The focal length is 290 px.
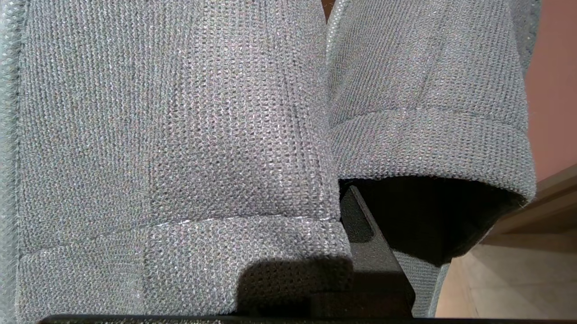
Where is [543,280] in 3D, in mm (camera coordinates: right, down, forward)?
(591, 277, 677)

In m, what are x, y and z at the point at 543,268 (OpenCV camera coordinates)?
(0.602, 0.254, 0.689)

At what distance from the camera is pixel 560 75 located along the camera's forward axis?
17.77 inches

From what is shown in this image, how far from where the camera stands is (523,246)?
710 millimetres

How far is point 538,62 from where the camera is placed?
1.593 feet

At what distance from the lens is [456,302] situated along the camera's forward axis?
643 millimetres

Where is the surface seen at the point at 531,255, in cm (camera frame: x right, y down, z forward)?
(58.4, 22.7, 70.2)

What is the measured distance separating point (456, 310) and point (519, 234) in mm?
267

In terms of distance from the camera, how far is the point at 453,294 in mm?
650

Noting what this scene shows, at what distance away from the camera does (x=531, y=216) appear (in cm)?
53.8

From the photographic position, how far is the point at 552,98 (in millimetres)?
463

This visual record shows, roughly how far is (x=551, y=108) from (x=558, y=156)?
0.079 meters

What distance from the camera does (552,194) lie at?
46.9 cm

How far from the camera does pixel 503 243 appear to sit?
712mm
